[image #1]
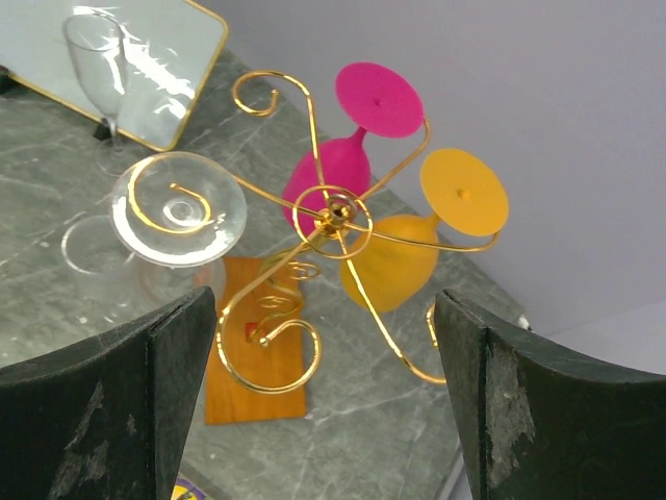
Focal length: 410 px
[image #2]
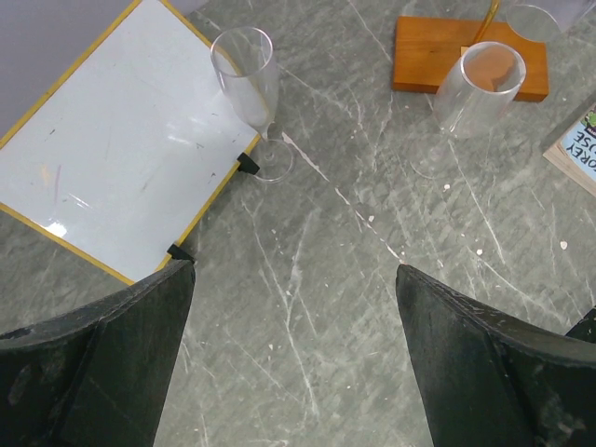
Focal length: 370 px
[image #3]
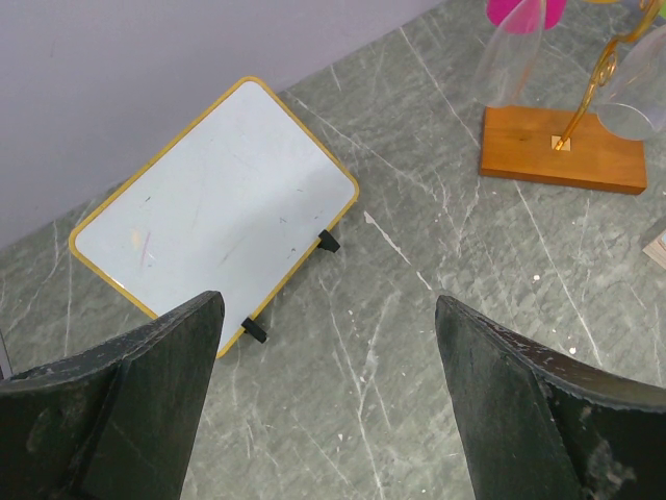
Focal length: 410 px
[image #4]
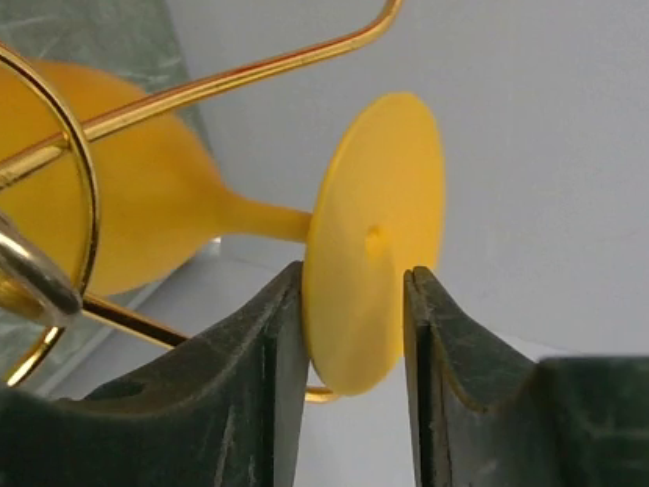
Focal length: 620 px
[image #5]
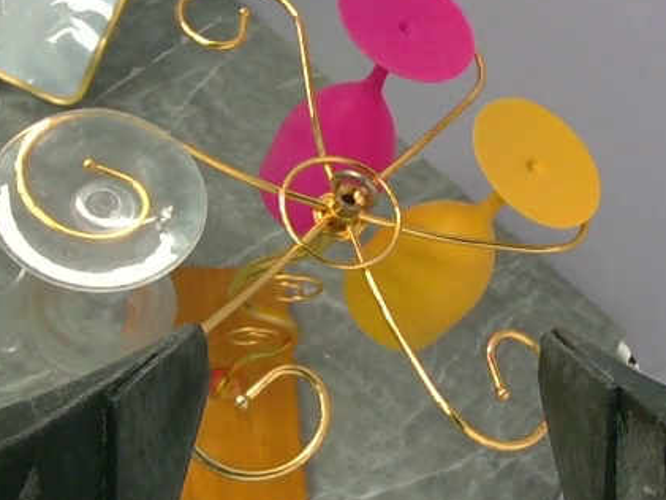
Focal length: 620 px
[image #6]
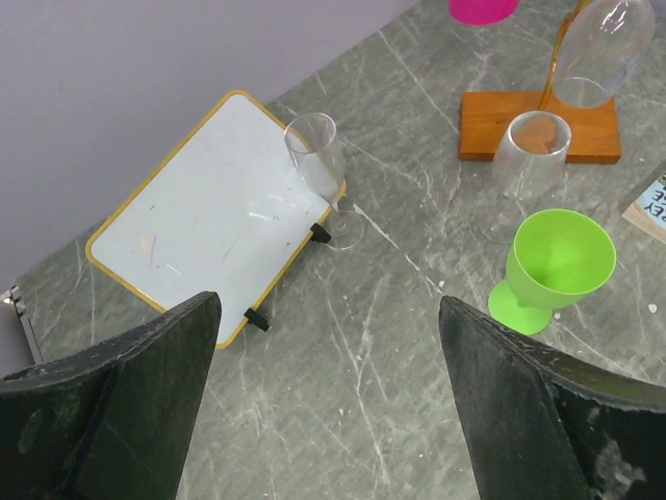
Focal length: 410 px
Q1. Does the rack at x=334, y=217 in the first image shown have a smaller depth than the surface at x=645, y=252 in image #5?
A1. yes

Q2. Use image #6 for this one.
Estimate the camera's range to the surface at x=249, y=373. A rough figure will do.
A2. 53 centimetres

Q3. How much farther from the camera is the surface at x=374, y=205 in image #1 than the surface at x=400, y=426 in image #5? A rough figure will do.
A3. 13 centimetres

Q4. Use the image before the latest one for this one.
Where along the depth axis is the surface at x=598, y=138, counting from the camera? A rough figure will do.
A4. 57 centimetres

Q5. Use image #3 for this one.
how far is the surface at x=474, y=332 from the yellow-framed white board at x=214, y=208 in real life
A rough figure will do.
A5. 42 centimetres

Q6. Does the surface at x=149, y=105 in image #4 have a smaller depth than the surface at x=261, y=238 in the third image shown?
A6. yes

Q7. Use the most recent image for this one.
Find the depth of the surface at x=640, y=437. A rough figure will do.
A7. 5 centimetres

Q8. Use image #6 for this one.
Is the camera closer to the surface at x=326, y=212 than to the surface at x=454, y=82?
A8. yes

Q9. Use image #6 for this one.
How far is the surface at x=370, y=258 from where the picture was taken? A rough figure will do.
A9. 57 centimetres

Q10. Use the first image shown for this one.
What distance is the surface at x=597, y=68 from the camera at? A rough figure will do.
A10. 43 centimetres

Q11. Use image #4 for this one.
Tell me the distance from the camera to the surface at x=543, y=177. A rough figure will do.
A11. 42 centimetres

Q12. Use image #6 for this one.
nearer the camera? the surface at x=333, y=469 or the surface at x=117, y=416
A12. the surface at x=117, y=416

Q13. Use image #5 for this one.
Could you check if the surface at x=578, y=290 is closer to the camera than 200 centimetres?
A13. yes

